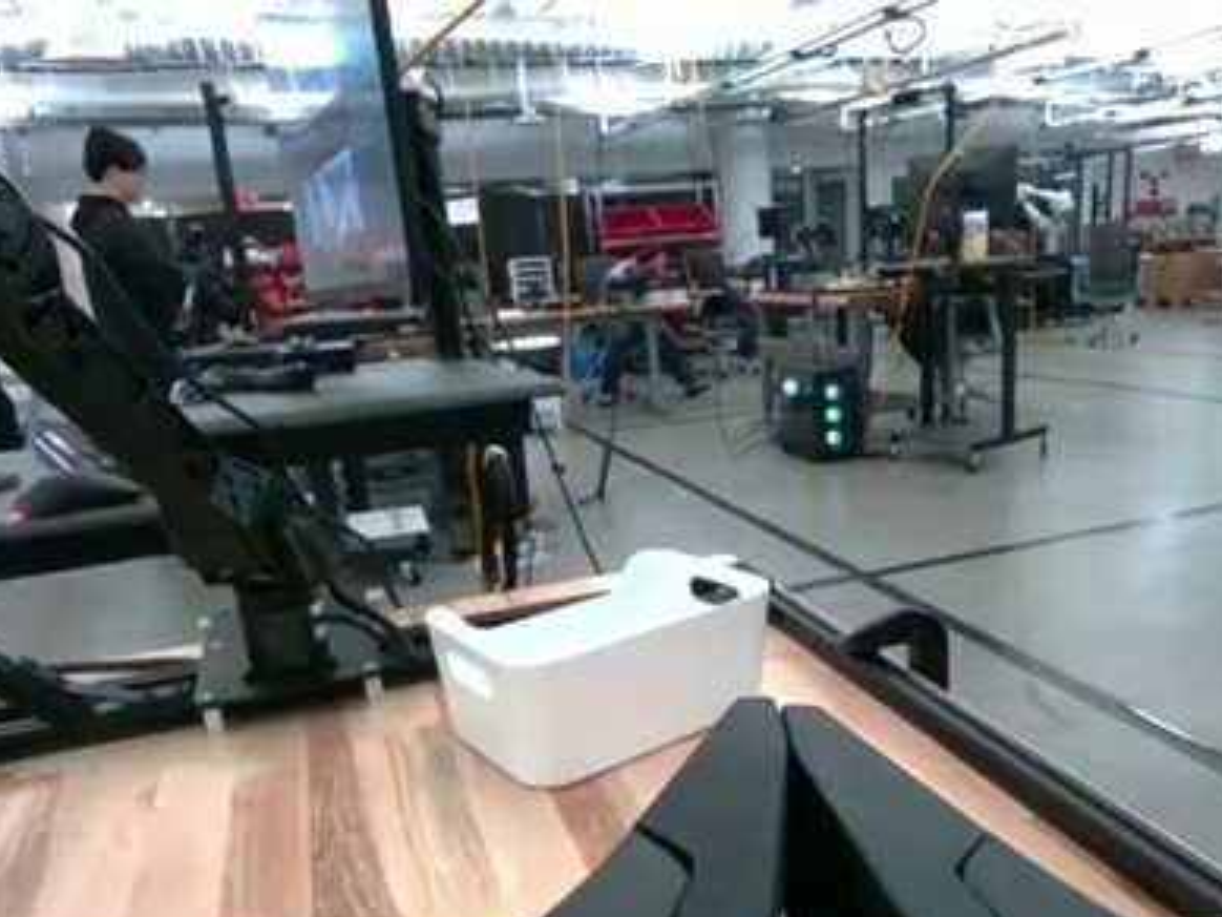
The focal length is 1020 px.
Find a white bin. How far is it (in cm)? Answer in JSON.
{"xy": [577, 688], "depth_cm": 57.2}
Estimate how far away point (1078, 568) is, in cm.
344.5
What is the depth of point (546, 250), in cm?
534.7
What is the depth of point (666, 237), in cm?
549.5
